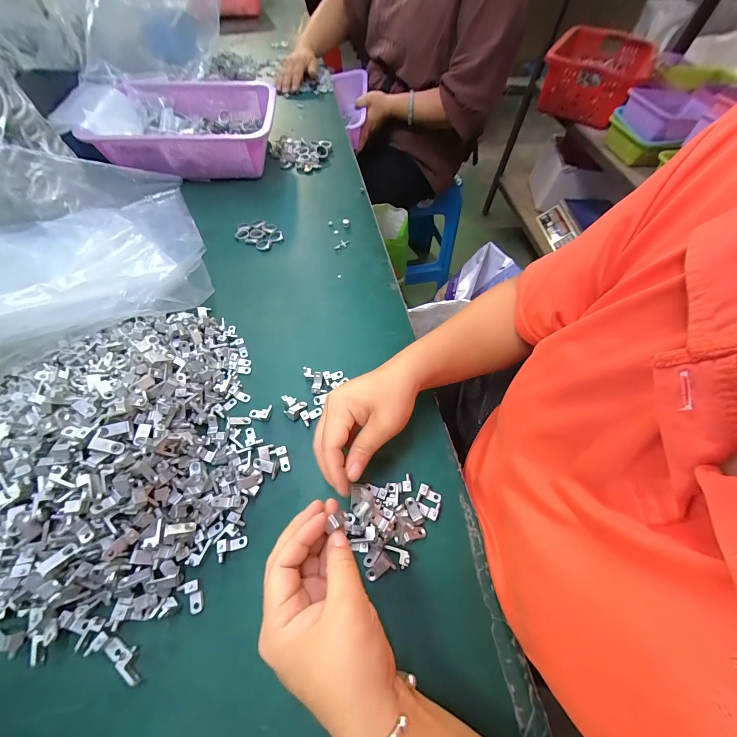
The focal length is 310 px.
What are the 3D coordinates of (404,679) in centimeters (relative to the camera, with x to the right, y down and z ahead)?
(2.3, 20.4, 20.3)

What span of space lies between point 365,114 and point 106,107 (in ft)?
1.632

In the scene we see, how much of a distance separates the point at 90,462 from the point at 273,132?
2.246 ft

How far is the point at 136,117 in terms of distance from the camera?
56.4 cm

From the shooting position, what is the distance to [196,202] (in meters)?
0.523

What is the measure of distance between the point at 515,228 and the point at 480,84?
929 millimetres

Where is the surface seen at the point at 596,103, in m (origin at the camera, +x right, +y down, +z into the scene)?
(0.647, -0.754, 0.882)

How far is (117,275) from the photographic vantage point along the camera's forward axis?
0.370m

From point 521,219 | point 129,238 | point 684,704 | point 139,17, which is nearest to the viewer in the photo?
point 684,704

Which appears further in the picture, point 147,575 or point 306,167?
point 306,167

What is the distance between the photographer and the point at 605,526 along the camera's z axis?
7.09 inches

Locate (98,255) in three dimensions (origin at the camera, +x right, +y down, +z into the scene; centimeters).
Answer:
(-33.1, -13.9, 38.0)

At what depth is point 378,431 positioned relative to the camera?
0.258m

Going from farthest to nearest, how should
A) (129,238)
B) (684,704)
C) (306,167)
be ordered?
(306,167)
(129,238)
(684,704)

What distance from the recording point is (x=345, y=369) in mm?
378

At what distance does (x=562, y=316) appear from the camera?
0.833 feet

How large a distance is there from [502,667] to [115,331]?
495 millimetres

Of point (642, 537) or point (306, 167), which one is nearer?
point (642, 537)

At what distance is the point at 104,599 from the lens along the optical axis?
24.5cm

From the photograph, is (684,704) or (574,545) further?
(574,545)

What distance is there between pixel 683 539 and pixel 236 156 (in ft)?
2.227

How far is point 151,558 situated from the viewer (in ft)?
0.832

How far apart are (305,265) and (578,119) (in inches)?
39.75
